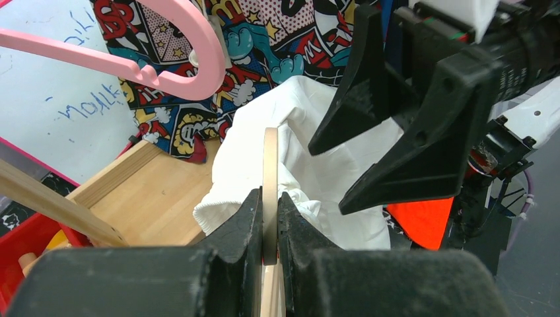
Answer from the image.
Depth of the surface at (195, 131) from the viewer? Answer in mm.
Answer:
~613 millimetres.
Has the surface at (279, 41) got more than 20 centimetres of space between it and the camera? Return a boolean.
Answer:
True
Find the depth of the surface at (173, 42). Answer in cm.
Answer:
~46.1 centimetres.
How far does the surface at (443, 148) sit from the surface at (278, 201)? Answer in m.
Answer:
~0.109 metres.
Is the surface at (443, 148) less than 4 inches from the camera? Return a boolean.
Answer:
False
